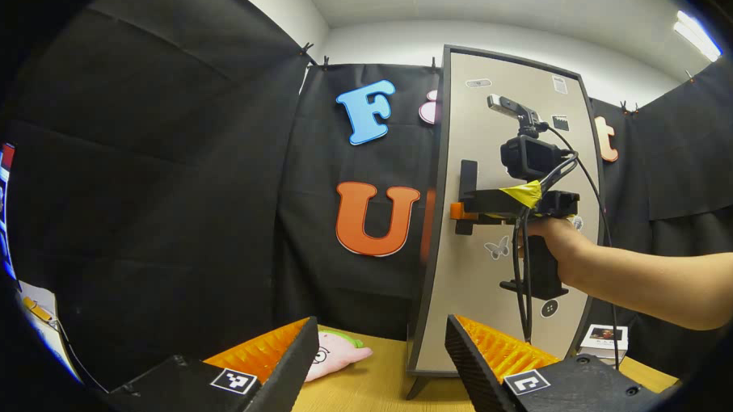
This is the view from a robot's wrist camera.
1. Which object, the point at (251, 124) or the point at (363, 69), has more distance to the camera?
point at (363, 69)
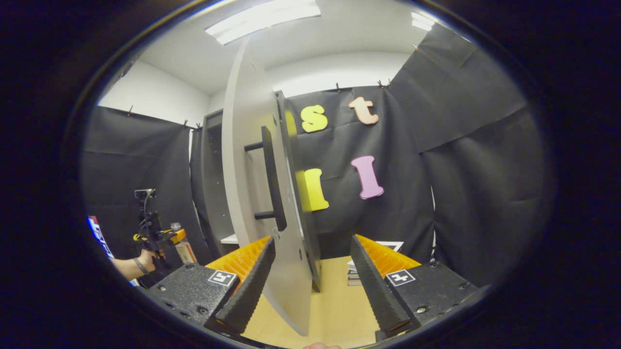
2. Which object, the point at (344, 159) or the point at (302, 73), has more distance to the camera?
point at (302, 73)
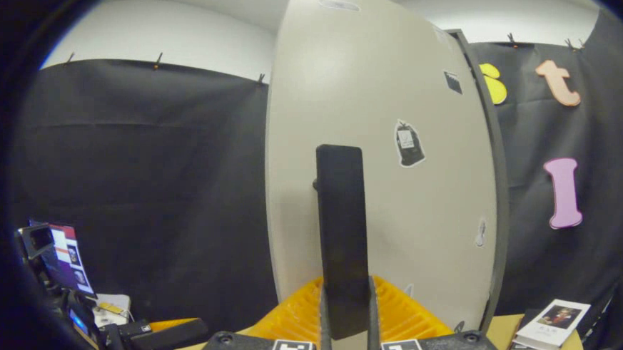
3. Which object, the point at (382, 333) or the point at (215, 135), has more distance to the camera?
point at (215, 135)
